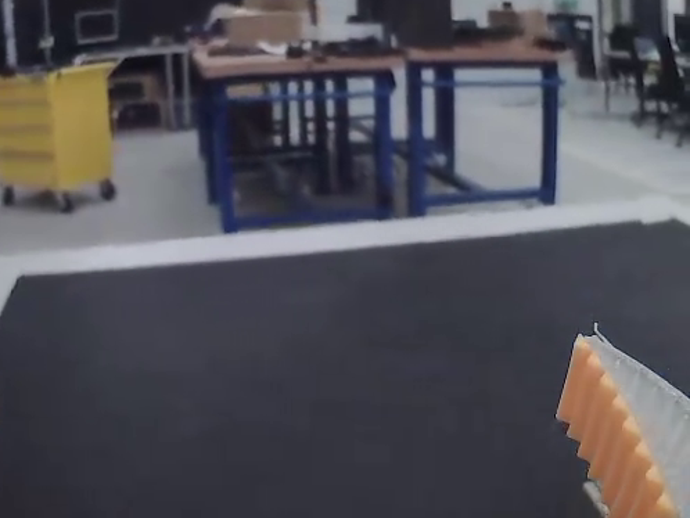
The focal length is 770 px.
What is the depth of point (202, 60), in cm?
322.2
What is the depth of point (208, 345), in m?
0.741
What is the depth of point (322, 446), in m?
0.552
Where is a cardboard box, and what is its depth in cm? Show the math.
Position in the image: (266, 27)
Endpoints: (226, 32), (302, 24)
Size in pixels = sqrt((302 - 226)^2 + (32 - 24)^2) = 76 px
Real size: about 40.1 cm
Depth = focal length * real size / size in pixels = 770 * 40.1 / 76 = 406.3 cm
